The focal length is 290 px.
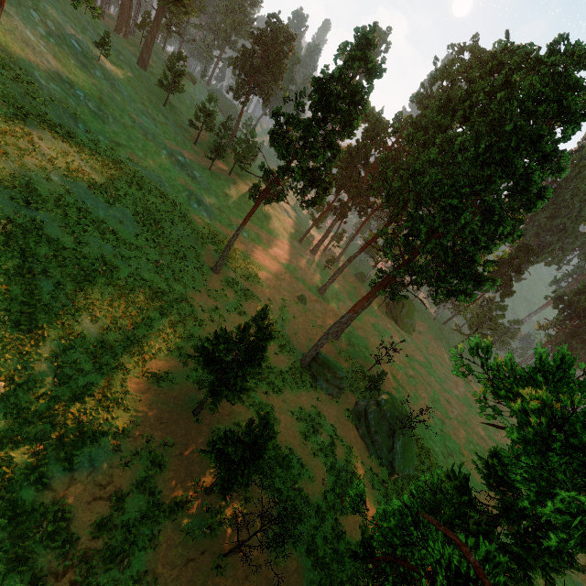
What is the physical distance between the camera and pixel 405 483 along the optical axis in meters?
26.7

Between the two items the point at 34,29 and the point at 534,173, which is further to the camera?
the point at 34,29

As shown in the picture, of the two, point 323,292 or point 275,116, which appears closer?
point 275,116

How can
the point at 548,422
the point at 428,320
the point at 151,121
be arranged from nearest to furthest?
the point at 548,422 < the point at 151,121 < the point at 428,320

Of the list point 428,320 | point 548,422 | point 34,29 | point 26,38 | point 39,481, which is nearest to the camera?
point 548,422

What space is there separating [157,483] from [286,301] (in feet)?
85.8

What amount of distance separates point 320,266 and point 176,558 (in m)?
49.0

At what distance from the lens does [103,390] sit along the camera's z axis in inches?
648

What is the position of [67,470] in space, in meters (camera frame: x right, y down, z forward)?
(-9.61, 7.54, 12.48)

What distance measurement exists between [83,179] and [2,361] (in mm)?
16937

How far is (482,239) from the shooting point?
2094 cm

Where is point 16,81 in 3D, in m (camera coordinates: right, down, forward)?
(-23.19, -17.73, 24.61)

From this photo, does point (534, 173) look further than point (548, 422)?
Yes

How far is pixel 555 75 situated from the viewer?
18469mm

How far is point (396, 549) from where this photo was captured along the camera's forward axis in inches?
255

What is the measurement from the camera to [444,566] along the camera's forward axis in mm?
5422

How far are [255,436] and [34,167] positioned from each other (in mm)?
24367

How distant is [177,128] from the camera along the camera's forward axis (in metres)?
50.5

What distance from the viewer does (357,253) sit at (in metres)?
43.5

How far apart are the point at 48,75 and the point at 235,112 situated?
57741mm

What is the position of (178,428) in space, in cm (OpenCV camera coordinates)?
(-677, 796, 1727)

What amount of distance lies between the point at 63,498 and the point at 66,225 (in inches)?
689

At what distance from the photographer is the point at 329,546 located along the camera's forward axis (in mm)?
17547
